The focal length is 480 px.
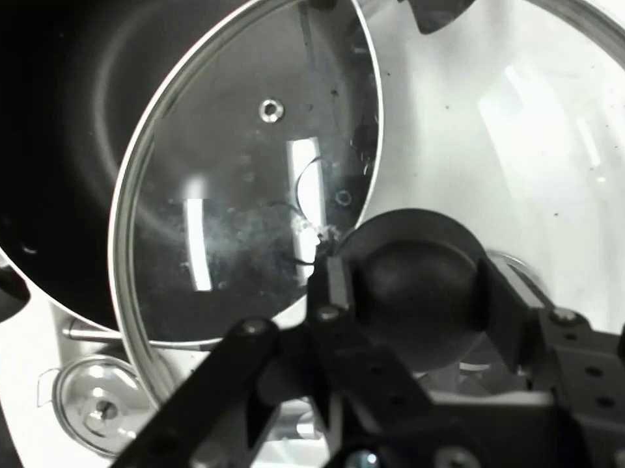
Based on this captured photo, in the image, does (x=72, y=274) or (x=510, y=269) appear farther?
(x=72, y=274)

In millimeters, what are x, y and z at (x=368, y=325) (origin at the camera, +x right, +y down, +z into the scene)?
(19, 31, 162)

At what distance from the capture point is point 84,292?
0.315 meters

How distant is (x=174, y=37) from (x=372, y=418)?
0.336 meters

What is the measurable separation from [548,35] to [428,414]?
300 millimetres

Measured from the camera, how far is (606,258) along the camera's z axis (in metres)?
0.330

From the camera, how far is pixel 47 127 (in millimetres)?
351

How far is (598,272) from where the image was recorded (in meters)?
0.333

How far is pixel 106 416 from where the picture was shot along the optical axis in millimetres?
423

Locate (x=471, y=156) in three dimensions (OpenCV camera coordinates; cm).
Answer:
(11.1, -5.4, 33.0)

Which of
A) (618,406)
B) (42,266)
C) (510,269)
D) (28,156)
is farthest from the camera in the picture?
(28,156)

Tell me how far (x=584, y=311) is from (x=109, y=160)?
0.374 metres

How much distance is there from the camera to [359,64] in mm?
268

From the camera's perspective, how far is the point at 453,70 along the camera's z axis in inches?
12.52

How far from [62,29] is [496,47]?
0.296 m

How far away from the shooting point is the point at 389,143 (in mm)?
338

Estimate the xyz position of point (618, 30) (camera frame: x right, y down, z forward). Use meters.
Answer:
(0.123, -0.082, 0.188)

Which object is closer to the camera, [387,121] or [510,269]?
[510,269]

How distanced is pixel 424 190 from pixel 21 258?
0.266 meters

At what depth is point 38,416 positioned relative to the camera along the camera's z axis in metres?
0.476

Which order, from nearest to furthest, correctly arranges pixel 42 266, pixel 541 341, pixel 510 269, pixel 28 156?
1. pixel 541 341
2. pixel 510 269
3. pixel 42 266
4. pixel 28 156

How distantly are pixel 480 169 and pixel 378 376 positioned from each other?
10.58 inches

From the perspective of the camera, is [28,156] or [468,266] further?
[28,156]
